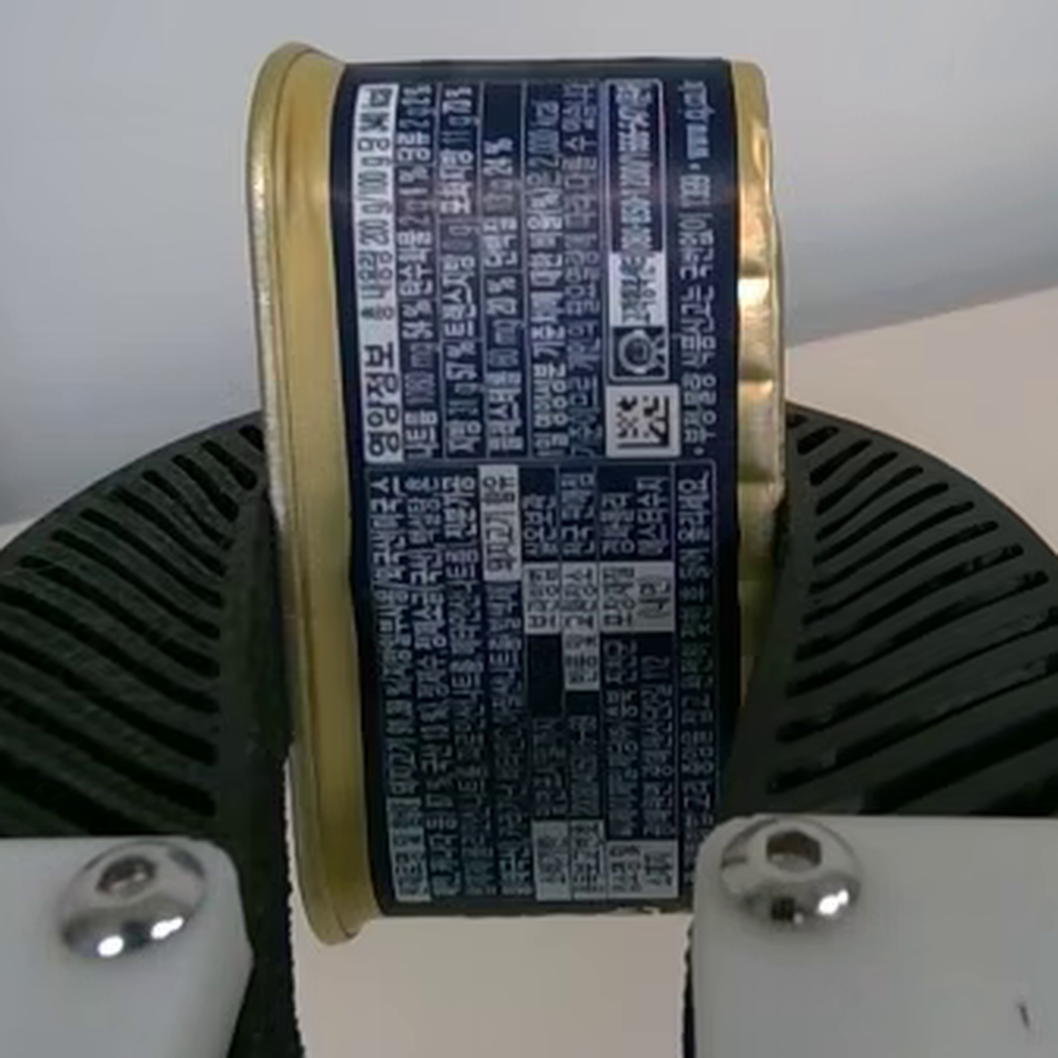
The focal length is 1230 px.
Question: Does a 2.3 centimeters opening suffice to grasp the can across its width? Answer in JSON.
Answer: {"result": false}

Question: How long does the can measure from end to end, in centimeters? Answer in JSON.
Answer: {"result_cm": 8.1}

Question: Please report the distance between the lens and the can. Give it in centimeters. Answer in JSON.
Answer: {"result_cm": 10.9}

